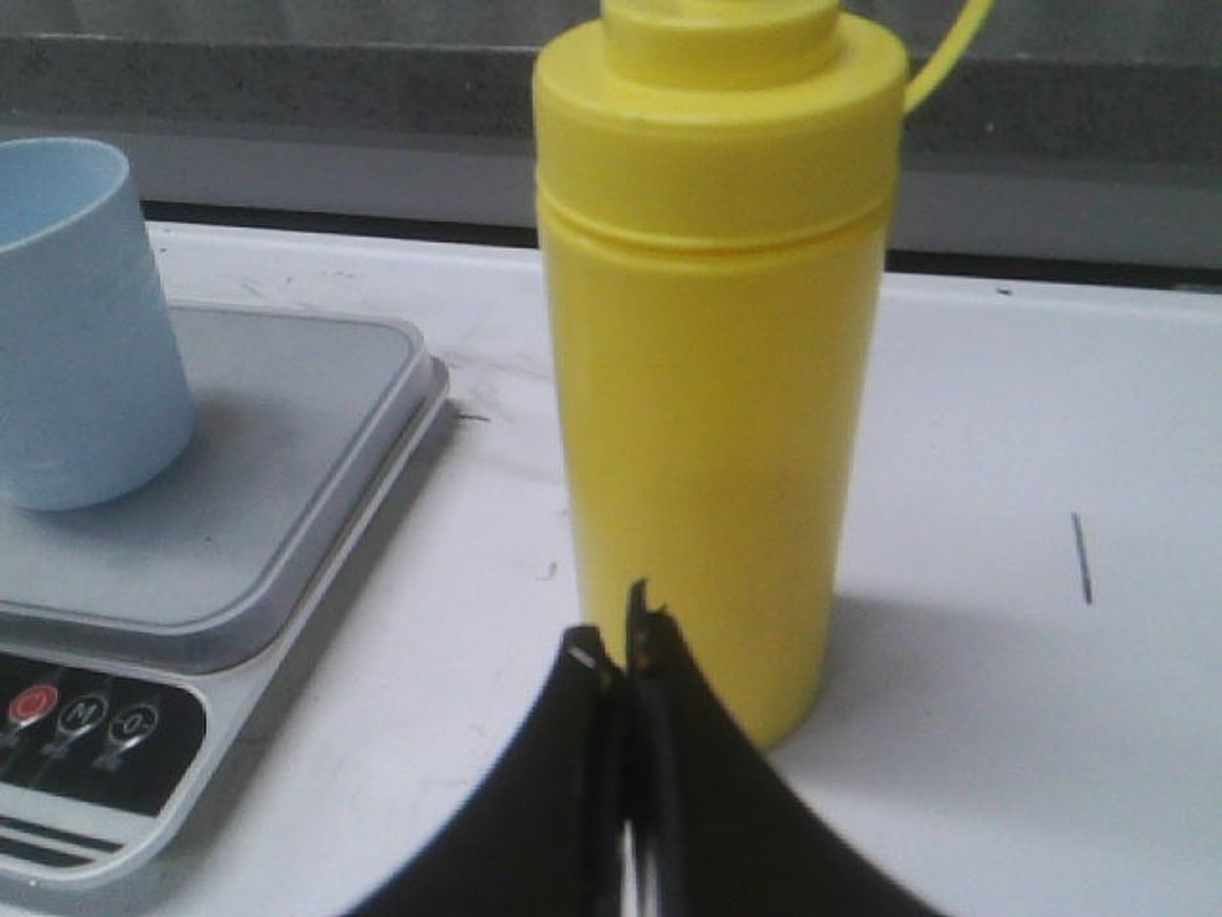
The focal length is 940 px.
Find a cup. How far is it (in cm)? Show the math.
Location: (96, 396)
Endpoints: (97, 142), (97, 503)
Size in the image = 503 − 142 = 361 px
Real size ≈ 9.8 cm
Depth = focal length × real size ÷ size in the image = 940 × 9.8 ÷ 361 = 25.5 cm
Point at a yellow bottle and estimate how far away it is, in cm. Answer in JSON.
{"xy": [718, 134], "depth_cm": 13.8}
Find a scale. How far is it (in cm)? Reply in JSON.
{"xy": [155, 606], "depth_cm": 23.9}
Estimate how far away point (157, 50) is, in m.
0.432
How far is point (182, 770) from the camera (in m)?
0.218
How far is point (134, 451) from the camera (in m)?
0.262
